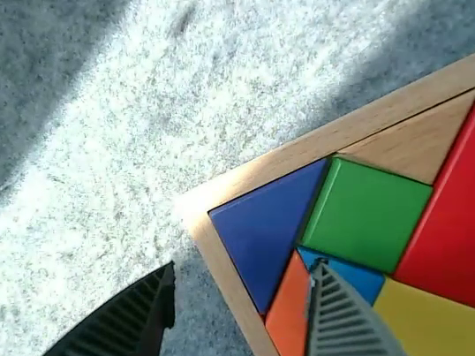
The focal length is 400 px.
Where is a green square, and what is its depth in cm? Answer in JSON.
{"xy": [365, 213], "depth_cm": 14.5}
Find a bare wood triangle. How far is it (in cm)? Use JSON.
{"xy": [418, 142], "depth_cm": 13.8}
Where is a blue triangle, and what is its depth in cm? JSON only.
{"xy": [268, 225], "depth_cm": 15.3}
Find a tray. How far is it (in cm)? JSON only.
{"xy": [286, 162], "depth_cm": 14.8}
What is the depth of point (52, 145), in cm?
16.8
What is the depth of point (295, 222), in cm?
15.2
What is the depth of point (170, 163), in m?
0.162
